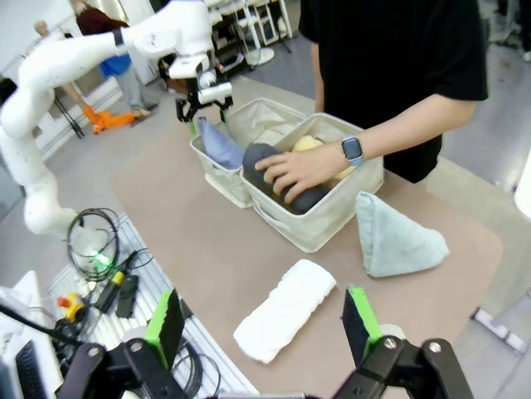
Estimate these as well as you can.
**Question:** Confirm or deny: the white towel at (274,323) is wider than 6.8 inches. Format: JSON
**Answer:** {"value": false}

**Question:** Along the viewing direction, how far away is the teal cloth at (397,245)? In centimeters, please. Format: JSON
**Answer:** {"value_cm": 51.5}

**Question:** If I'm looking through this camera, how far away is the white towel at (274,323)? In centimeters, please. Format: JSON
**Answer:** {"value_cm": 52.0}

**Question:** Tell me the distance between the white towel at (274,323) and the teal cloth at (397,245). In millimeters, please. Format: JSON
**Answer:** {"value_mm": 266}

